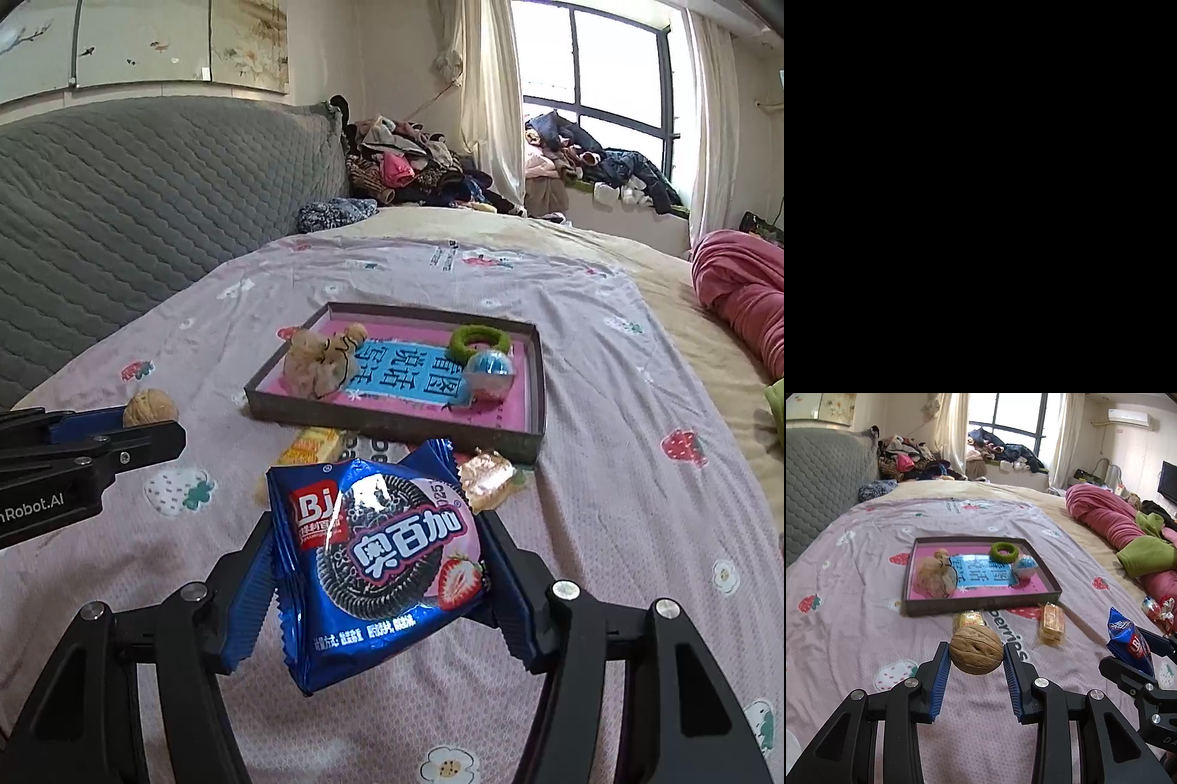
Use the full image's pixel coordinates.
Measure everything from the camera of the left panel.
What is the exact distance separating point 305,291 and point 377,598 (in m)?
0.64

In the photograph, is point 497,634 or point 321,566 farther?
point 497,634

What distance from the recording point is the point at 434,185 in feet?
5.62

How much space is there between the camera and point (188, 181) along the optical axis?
76.9cm

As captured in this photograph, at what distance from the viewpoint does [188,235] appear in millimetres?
804

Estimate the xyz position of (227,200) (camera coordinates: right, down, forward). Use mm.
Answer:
(-481, -579, 920)

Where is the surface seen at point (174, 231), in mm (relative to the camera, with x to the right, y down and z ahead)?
(-544, -420, 761)

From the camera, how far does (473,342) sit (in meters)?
0.49

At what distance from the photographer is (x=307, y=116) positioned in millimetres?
1337

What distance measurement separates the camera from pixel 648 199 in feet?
6.52

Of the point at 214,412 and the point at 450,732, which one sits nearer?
the point at 450,732

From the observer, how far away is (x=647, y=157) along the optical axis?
79.21 inches

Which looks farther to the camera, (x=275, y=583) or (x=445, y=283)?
(x=445, y=283)

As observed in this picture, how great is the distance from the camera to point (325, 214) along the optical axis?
1.25 metres

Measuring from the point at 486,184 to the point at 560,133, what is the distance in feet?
3.58

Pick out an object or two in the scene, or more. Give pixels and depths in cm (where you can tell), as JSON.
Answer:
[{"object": "blue cookie packet", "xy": [378, 567], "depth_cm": 8.7}, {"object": "grey quilted headboard", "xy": [83, 212]}]

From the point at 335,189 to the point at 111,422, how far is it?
5.478 ft

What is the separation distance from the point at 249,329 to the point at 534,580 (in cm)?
55.6
